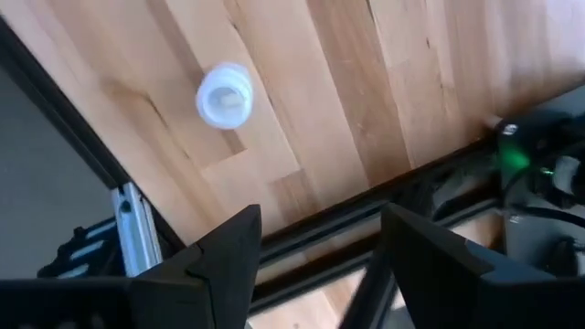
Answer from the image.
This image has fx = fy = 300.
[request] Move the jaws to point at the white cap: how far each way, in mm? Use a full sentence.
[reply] The sideways and vertical offset from the gripper's axis to the white cap is 55mm left and 30mm up.
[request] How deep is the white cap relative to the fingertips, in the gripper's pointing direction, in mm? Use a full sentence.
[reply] The axial distance from the jaws to the white cap is 84mm.
